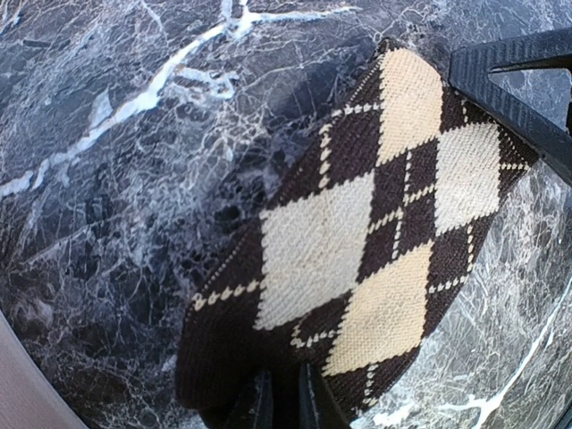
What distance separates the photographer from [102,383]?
0.090 meters

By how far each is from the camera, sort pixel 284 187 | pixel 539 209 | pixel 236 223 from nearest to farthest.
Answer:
pixel 284 187 < pixel 236 223 < pixel 539 209

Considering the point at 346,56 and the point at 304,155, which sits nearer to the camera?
the point at 304,155

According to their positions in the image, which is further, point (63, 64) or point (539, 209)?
point (539, 209)

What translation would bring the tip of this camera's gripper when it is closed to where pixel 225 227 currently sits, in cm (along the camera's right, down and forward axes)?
(-1.9, -4.8, 0.5)

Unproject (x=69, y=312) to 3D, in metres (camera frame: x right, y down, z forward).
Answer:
(-0.074, 0.034, 0.088)

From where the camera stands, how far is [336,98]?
100 millimetres

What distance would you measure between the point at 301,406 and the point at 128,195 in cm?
8.1

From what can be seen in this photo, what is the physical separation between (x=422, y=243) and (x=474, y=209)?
0.026 metres

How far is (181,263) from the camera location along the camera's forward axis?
0.094m

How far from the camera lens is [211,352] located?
0.238 feet

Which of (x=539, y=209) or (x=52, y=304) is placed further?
(x=539, y=209)

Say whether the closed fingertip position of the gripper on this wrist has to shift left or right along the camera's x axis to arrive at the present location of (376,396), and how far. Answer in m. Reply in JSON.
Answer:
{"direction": "right", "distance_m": 0.031}

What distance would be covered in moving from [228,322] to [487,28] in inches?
6.95

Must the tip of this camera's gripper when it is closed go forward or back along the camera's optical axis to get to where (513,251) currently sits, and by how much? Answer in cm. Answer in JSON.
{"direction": "forward", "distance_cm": 2.4}

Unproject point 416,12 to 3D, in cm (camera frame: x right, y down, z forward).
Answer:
(6.0, -8.9, 10.5)

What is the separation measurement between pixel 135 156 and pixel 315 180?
59 mm

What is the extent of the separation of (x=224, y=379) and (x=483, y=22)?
0.192 m

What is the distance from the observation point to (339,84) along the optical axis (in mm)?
100

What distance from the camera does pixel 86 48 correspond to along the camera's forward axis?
86 mm

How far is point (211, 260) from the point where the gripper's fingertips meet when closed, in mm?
45

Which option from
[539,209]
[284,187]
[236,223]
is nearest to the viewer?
[284,187]

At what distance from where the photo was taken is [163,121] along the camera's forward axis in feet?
0.302

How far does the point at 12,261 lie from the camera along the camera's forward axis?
0.084 metres

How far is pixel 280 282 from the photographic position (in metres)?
0.075

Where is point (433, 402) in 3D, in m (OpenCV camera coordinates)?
(0.071, 0.086, 0.111)
